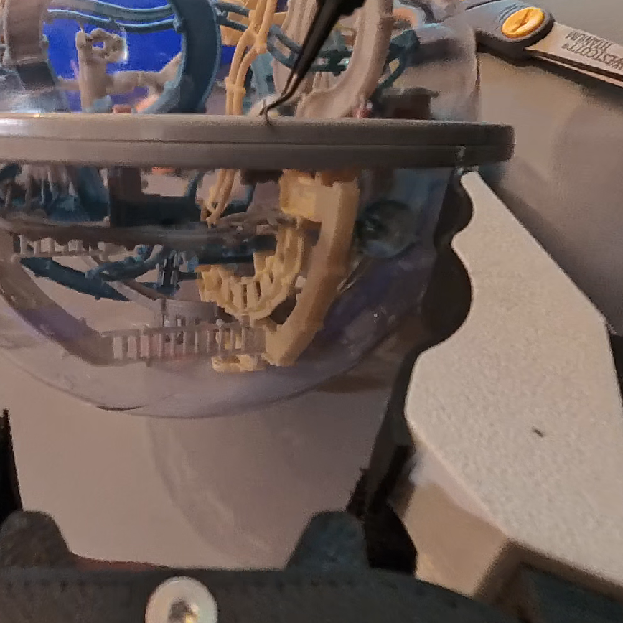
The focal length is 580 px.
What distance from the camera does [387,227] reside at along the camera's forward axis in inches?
5.54

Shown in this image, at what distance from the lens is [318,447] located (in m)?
0.240

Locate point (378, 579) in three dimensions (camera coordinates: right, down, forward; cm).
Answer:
(0.5, 2.3, 5.9)

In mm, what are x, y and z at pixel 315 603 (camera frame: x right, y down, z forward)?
(-1, 25, 56)

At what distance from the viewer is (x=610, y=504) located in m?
0.074

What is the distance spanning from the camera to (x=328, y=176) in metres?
0.122

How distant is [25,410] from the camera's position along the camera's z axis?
34.1 cm

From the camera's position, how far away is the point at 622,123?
241mm

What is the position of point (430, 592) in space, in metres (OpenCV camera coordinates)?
(0.009, 0.024, 0.059)

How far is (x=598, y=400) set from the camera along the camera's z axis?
0.085 metres

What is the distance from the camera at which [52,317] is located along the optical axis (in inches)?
5.39

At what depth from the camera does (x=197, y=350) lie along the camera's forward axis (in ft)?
0.470
